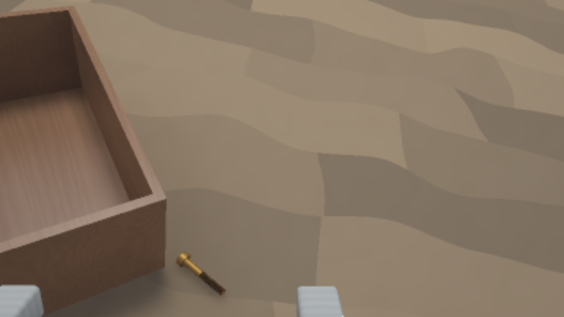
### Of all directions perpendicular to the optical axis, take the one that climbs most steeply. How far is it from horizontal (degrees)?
42°

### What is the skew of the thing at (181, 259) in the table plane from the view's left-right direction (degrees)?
35°

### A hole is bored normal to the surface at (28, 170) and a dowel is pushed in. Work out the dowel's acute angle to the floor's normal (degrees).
0°

